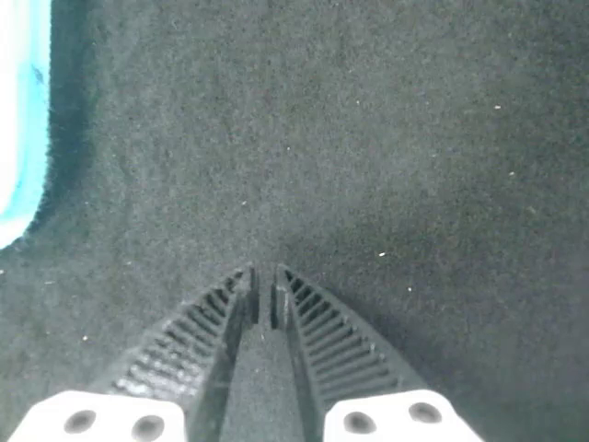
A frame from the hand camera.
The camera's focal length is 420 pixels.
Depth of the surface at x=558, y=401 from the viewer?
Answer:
5.1 inches
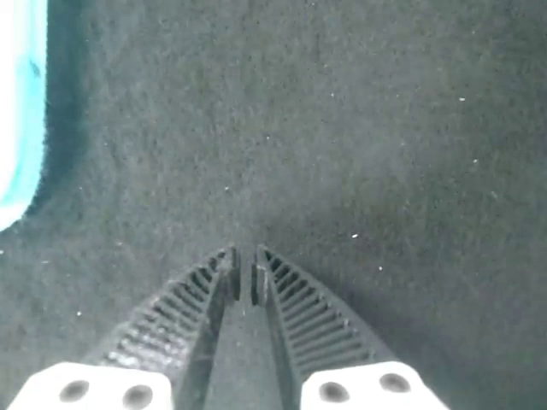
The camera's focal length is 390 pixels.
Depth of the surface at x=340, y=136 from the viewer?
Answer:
5.6 inches
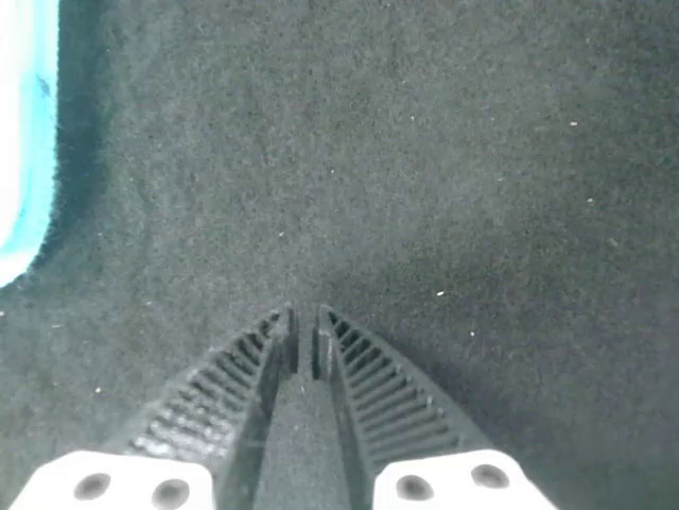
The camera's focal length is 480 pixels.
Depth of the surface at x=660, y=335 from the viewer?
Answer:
5.2 inches
